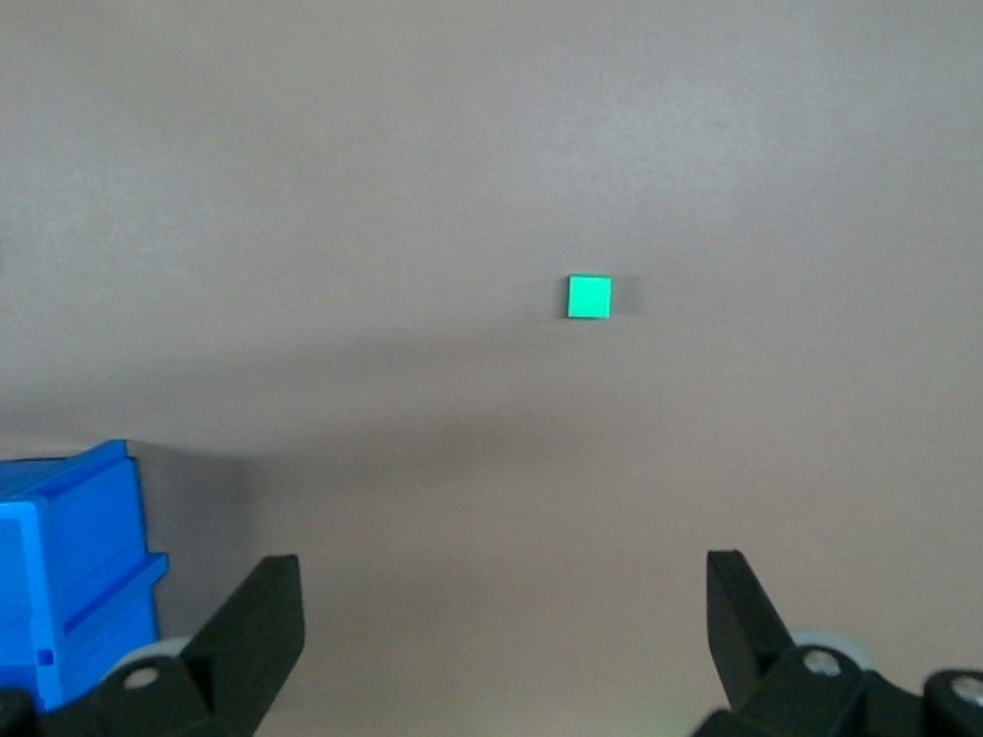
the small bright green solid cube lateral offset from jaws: Right: 1.8 inches
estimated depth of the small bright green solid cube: 23.4 inches
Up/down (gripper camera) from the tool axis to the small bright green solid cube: Up
